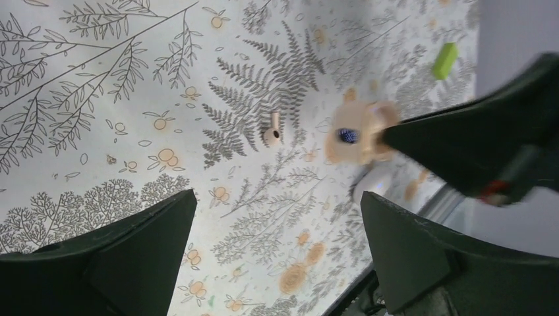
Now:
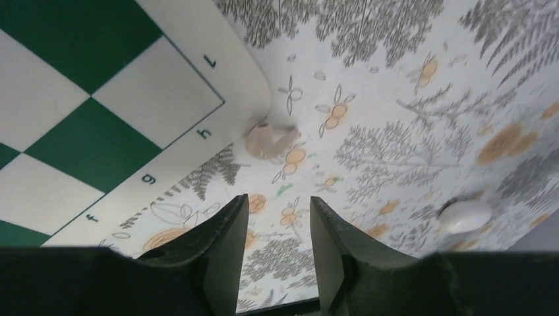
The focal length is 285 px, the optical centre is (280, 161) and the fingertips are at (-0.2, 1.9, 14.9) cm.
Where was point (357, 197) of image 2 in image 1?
[269, 257]
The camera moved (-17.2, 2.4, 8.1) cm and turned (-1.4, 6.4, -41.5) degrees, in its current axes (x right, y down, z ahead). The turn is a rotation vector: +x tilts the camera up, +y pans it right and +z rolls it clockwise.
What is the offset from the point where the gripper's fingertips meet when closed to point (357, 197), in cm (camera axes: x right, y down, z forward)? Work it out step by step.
In image 1: (269, 257)
Lens distortion: small
Without the rotation = (269, 257) rotated by (1.4, -6.4, 41.5) degrees = (180, 209)
Disparity in x = 180 − 357 = -177 px
Pixels from centre = 180 − 280 = -100 px
Depth = (focal length × move right − pixels from centre × move ahead) ÷ disparity = (285 × (-17.2) − (-100) × 8.1) ÷ (-177) = (-4902 − (-810)) ÷ (-177) = -4092 ÷ (-177) = 23.1 cm
Right of the camera = (x − centre x) × depth ÷ focal length = (357 − 280) × 23.1 ÷ 285 = 6.2 cm
Down from the camera = (y − centre y) × depth ÷ focal length = (197 − 161) × 23.1 ÷ 285 = 2.9 cm
Offset = (right, down, depth) − fingertips = (6.2, 2.9, 23.1) − (-0.2, 1.9, 14.9) = (6.4, 1.0, 8.2) cm
Between the fingers? no
